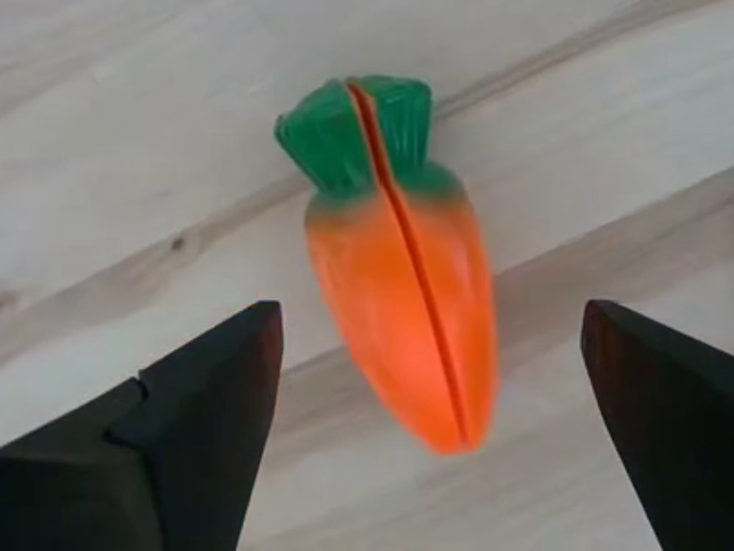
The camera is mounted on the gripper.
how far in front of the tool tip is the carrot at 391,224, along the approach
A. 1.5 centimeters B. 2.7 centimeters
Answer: A
